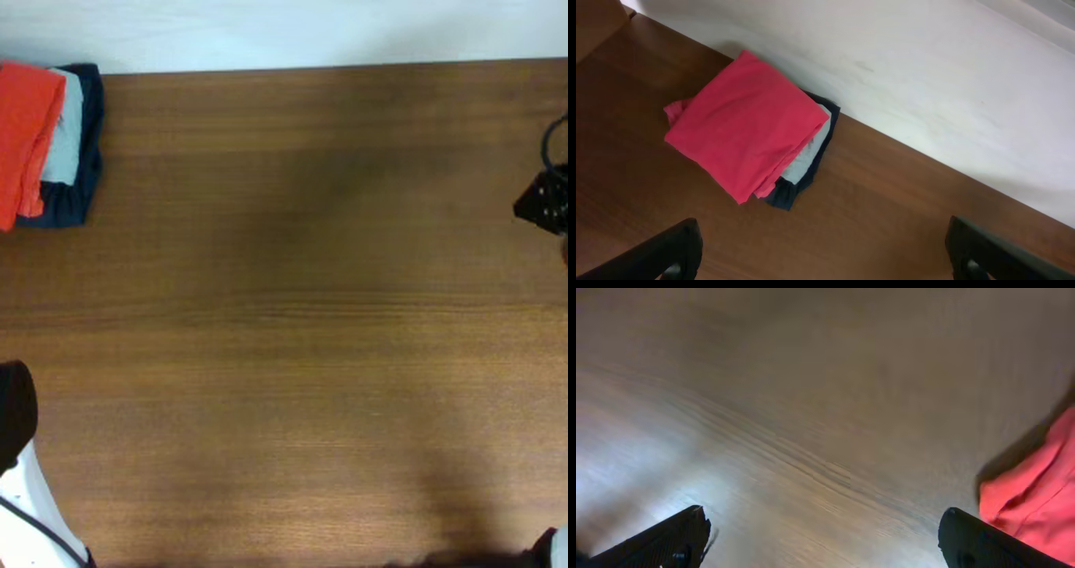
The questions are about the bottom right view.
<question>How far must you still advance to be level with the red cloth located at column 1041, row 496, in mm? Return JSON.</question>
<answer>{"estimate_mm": 111}</answer>
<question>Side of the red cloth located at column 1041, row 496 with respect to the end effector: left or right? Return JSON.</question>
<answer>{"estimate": "right"}</answer>
